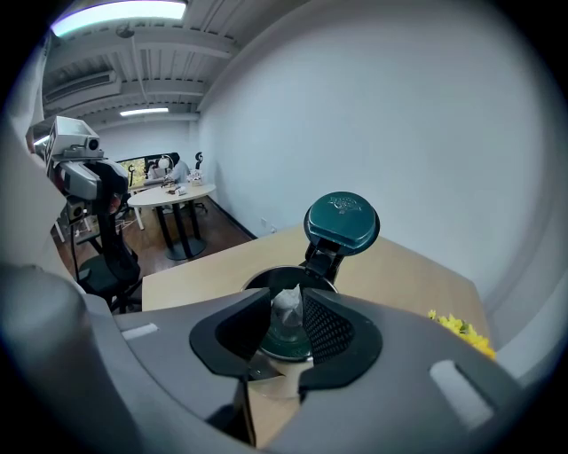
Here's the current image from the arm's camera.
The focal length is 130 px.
[INFO] farther target (the surface at (215, 223), the surface at (218, 202)): surface at (218, 202)
[INFO] direct distance the surface at (393, 150)–the surface at (215, 223) (cm): 268
[INFO] closer to camera (the surface at (220, 217) vs the surface at (258, 246)): surface at (258, 246)
[INFO] the surface at (166, 184) camera distance (cm): 145
[INFO] measured distance the surface at (218, 202) to the surface at (166, 184) (cm): 149
[INFO] the surface at (393, 150) distance to camera (cm): 53
